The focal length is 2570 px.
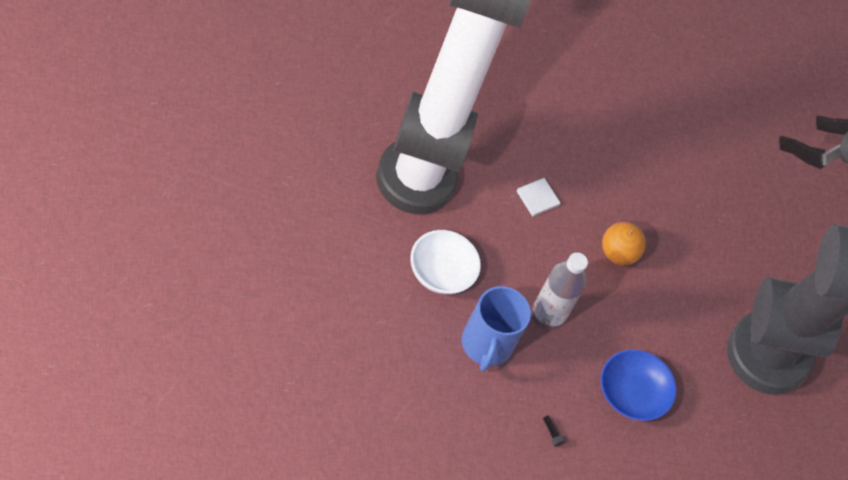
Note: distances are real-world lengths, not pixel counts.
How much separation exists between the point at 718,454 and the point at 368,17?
0.96 meters

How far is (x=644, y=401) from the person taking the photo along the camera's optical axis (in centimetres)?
415.8

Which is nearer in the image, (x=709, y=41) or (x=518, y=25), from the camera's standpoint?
(x=518, y=25)

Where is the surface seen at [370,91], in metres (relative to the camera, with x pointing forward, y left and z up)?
(4.338, 0.090, 0.251)

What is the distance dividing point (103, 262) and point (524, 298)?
2.198 feet

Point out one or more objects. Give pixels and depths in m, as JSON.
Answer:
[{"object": "tile", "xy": [538, 197], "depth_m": 4.298}, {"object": "bolt", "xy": [553, 432], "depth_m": 4.085}]

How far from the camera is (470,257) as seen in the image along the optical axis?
4.20 metres

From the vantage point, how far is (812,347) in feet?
13.46

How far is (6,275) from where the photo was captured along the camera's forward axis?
4.03m

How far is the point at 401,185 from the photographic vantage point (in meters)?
4.22

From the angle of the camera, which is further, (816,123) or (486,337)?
(816,123)

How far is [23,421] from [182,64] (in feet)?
2.33

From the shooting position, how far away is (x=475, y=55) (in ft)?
12.86

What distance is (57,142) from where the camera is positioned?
4.16 metres

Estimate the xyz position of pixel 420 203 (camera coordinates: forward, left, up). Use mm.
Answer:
(4212, 6, 60)

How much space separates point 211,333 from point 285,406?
0.17m

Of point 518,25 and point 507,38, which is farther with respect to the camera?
point 507,38

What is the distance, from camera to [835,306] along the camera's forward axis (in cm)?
390.5
